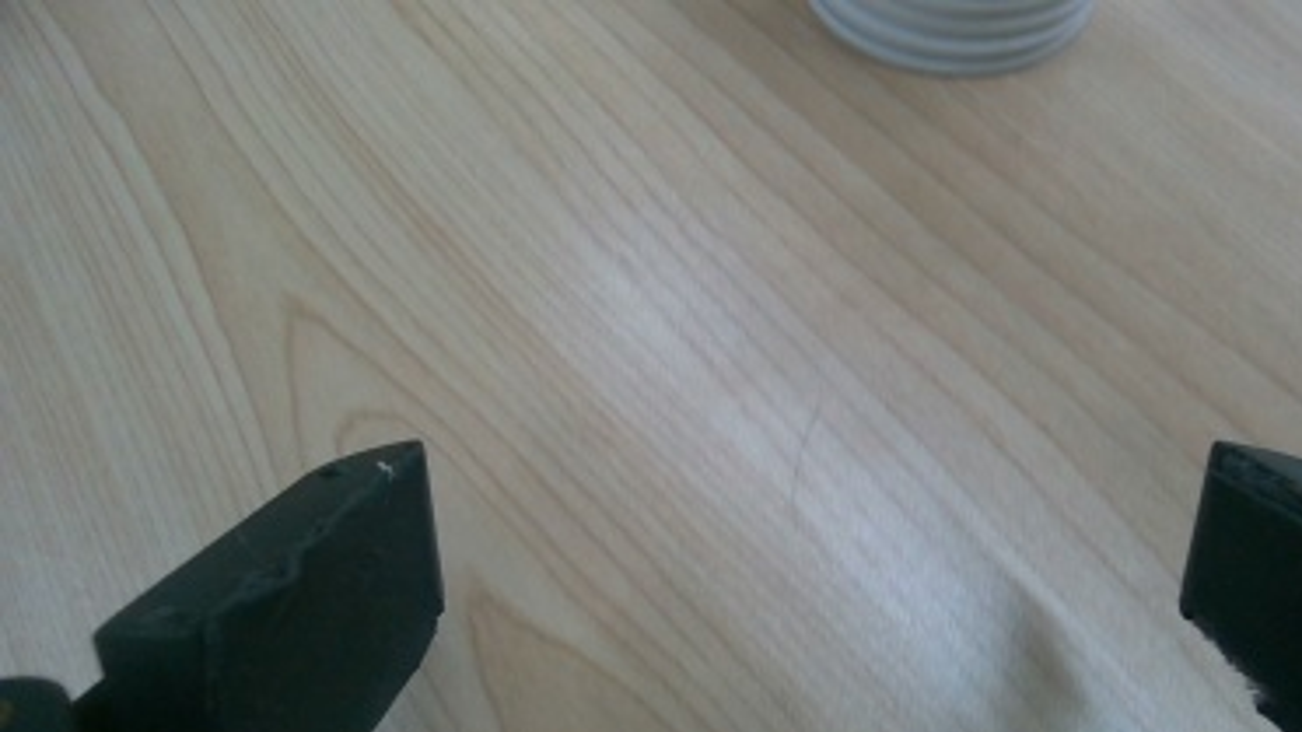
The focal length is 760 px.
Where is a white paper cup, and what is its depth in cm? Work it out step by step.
Pixel: (936, 36)
Endpoints: (838, 36), (1072, 36)
Apparent span = 1072 - 838 = 234 px
Real span ≈ 5.4 cm
Distance from the camera = focal length × real span / apparent span = 760 × 5.4 / 234 = 17.5 cm
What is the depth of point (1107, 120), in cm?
16.7
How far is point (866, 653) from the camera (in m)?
0.118
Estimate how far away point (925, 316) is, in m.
0.145
